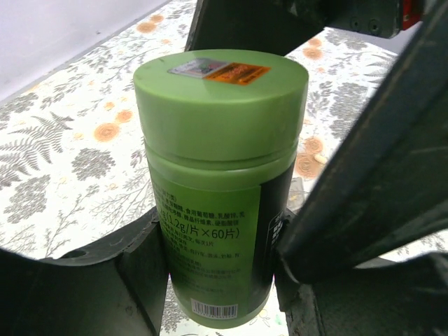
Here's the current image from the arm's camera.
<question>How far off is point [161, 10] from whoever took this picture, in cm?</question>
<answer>62.3</answer>
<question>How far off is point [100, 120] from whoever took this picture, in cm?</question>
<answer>44.1</answer>
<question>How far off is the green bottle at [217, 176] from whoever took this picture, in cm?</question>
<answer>7.1</answer>
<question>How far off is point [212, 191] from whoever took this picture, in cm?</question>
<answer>7.4</answer>
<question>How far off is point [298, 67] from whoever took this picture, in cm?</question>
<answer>7.9</answer>
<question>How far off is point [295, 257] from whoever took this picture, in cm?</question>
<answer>5.3</answer>
